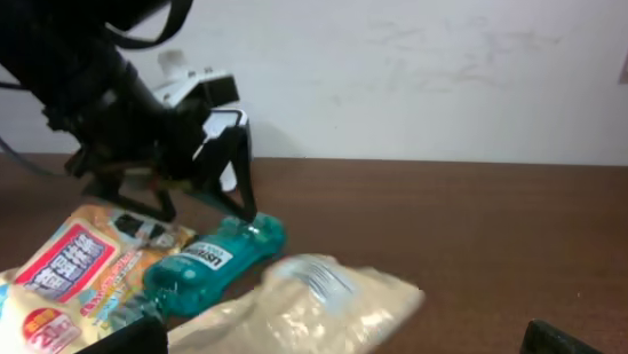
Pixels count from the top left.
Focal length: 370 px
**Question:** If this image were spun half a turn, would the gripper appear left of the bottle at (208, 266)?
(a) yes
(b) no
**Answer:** (a) yes

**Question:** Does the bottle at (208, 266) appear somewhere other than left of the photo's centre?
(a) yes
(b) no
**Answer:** (b) no

